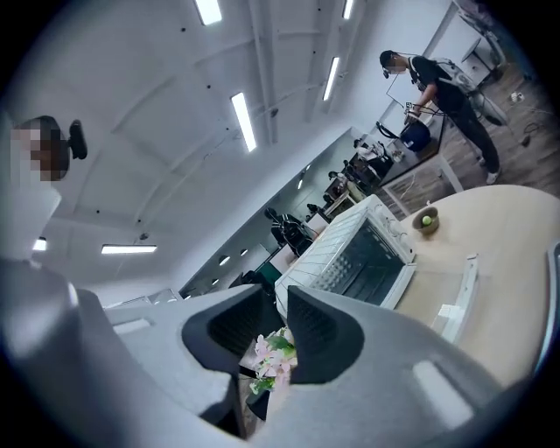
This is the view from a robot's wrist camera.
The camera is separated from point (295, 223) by 2.11m.
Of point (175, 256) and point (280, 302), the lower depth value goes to point (280, 302).
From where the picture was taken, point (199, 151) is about 2.52m away.
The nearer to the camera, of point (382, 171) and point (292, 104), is point (292, 104).
